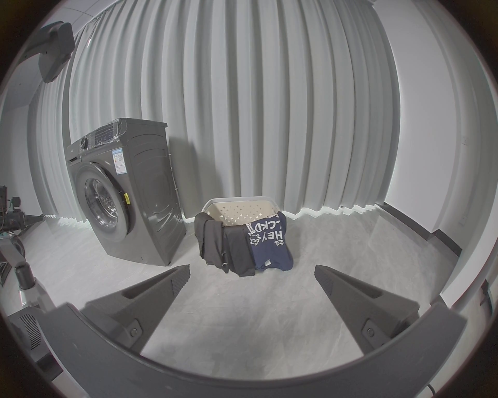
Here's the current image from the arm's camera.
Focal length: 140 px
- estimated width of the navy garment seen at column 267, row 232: 5.9 inches
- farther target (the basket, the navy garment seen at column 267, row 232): The basket
